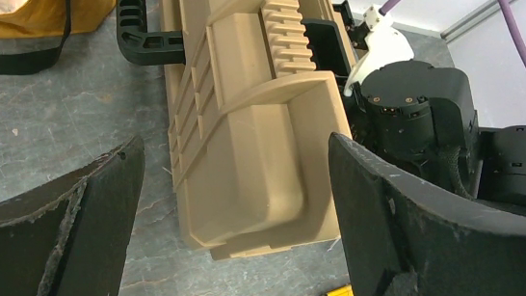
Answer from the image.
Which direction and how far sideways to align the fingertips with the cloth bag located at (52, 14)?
8 inches left

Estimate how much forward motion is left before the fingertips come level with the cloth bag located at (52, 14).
around 11 inches

